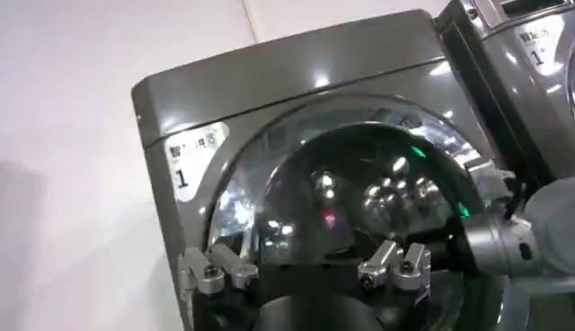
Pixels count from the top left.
Prompt: Where in the image do you see a door, and how far from the camera (in millimeters)?
Response: column 346, row 193, 548mm

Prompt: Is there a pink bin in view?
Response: Nope.

Prompt: What's the range from the camera to the point at column 154, row 148? Use millimeters. Reply in plain English.
Response: The photo places the point at column 154, row 148 at a depth of 518mm.

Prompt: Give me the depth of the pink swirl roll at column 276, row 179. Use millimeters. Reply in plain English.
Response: I can't tell, because I don't see any pink swirl roll.

